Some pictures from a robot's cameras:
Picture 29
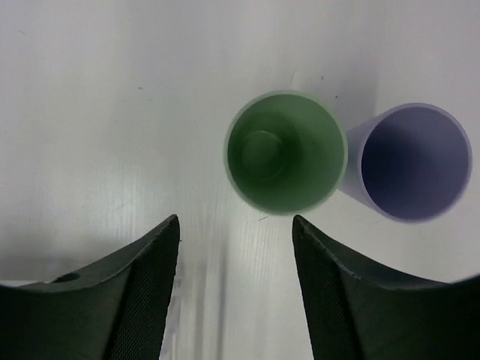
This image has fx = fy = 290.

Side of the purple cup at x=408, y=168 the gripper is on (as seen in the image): left
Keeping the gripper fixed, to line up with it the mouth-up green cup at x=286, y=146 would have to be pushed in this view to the left.
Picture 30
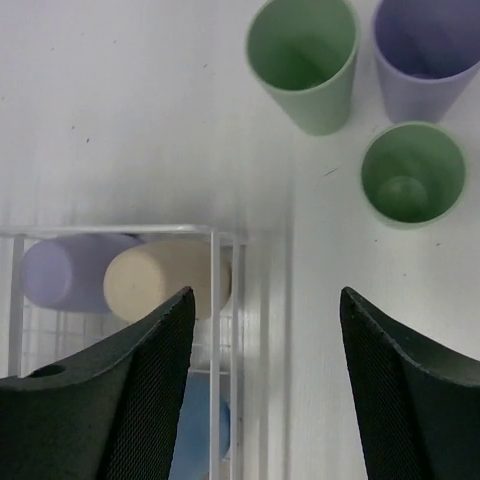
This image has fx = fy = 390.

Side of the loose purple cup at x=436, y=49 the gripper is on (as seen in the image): left
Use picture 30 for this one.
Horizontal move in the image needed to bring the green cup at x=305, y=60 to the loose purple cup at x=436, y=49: right.
